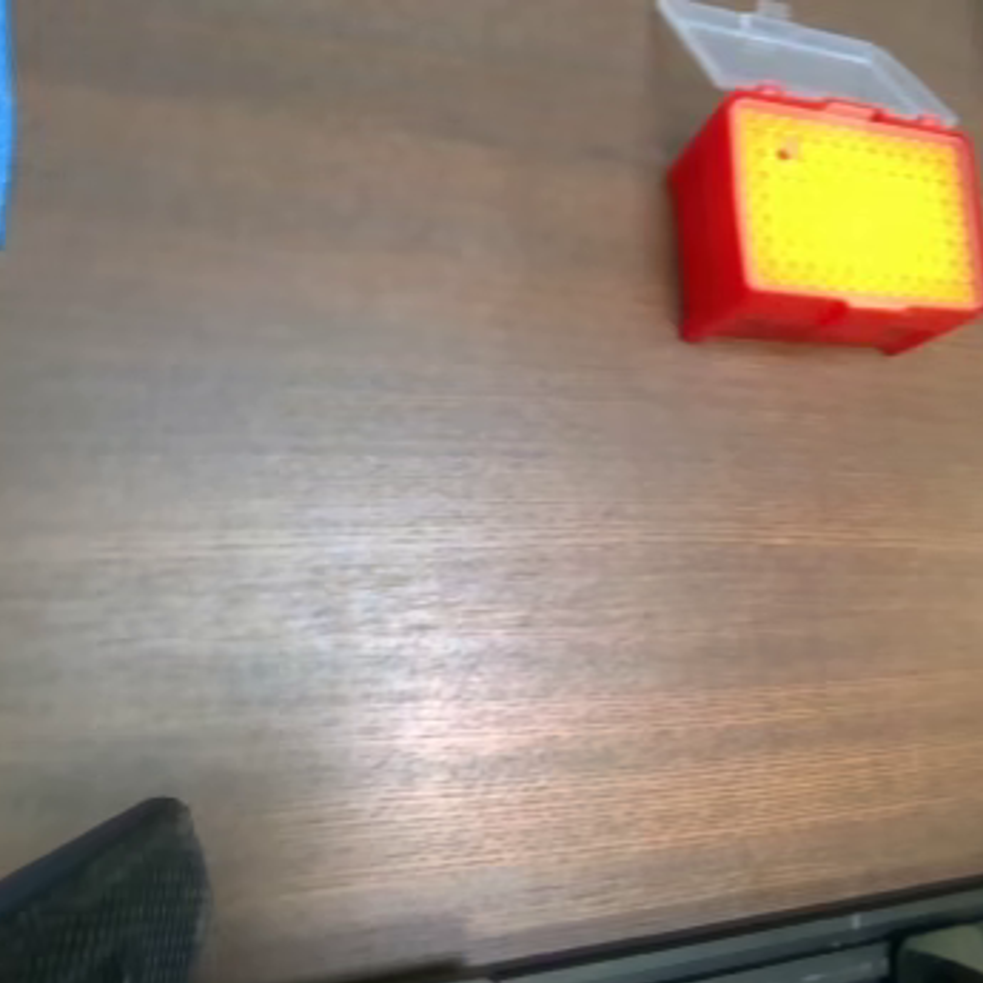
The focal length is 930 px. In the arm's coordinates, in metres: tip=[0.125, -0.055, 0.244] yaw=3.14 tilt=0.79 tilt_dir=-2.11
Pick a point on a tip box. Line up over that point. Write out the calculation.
Tip box: pixel (836, 223)
Spot straight below the gripper: (335, 736)
Offset right in the picture ≈ 0.169 m
Offset up in the picture ≈ 0.203 m
Picture right, in the arm's axes = (cos(yaw), sin(yaw)) = (cos(3.14), sin(3.14)) = (-1.000, 0.002)
Picture up, in the arm's axes = (-sin(yaw), cos(yaw)) = (-0.002, -1.000)
Move = offset right * picture right + offset up * picture up = 0.169 * (-1.000, 0.002) + 0.203 * (-0.002, -1.000) = (-0.169, -0.203) m
Target = tip + move = (0.125, -0.055) + (-0.169, -0.203) = (-0.044, -0.258) m
Length of the move = sqrt((-0.169)^2 + (-0.203)^2) = 0.264 m
Lined up before moving (within 0.02 m)? 0.264 >= 0.02, so no
